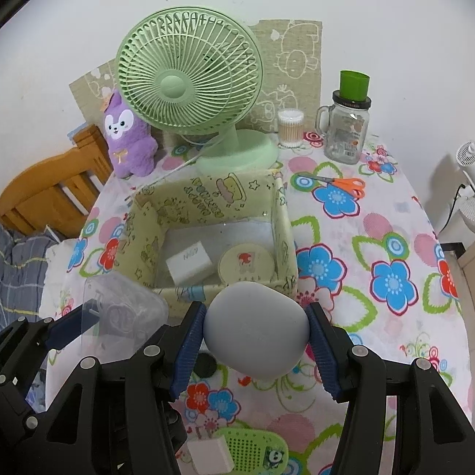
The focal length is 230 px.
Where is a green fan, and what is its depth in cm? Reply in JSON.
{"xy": [189, 65], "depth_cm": 18.7}
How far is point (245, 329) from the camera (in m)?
0.104
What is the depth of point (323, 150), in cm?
42.8
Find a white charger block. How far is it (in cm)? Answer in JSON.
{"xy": [189, 266], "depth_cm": 27.9}
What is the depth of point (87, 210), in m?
0.646
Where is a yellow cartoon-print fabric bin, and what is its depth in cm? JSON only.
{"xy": [256, 195], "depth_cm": 29.3}
